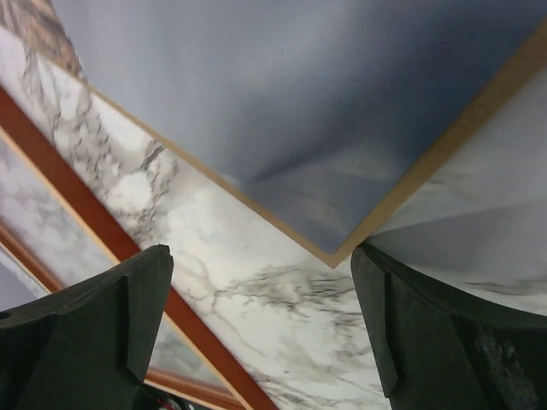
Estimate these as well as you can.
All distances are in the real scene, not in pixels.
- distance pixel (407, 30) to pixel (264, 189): 8.8cm.
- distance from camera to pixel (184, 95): 14.8cm.
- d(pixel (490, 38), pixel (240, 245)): 15.1cm.
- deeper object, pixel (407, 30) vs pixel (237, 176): Pixel (237, 176).
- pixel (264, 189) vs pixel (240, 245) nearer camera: Pixel (264, 189).
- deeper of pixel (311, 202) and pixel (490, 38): Pixel (311, 202).
